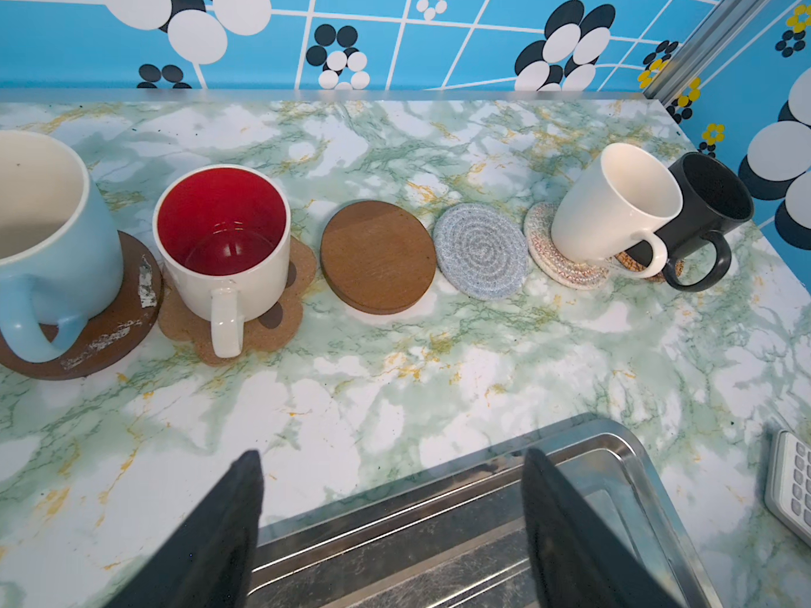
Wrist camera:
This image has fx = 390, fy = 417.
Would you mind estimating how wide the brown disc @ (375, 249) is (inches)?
roughly 4 inches
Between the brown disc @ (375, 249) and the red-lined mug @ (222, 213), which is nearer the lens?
The red-lined mug is in front.
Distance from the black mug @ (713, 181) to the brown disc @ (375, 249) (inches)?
Best guess: 15 inches.
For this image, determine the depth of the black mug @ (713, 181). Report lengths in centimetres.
42 centimetres, roughly.
